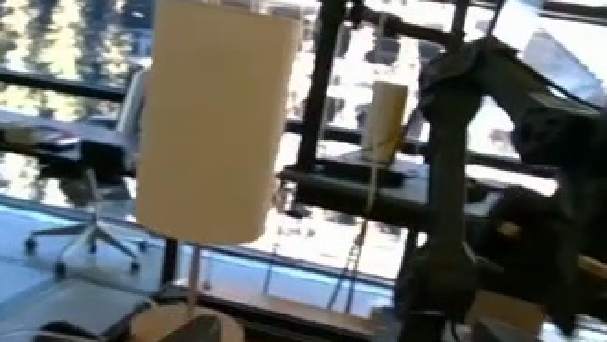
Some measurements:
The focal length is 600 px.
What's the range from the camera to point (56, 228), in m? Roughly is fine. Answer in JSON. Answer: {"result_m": 3.35}
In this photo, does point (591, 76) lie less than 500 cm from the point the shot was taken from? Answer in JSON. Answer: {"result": true}
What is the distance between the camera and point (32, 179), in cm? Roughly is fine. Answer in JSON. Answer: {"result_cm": 370}
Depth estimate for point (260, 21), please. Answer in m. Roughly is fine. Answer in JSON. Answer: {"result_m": 0.61}
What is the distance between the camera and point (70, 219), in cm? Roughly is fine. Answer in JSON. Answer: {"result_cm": 365}
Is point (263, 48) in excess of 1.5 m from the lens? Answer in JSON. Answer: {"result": false}
